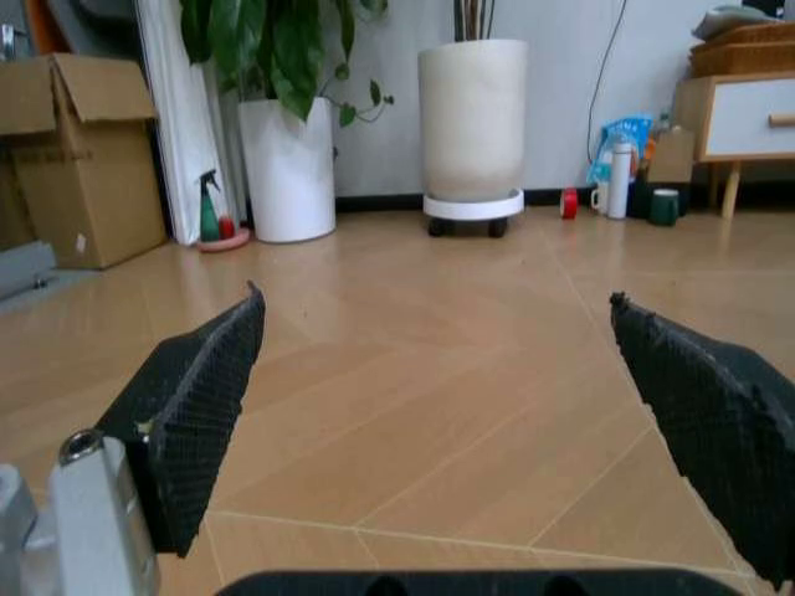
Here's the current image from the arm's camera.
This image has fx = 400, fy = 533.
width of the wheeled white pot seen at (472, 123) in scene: 0.37 m
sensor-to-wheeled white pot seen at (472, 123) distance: 1.40 m
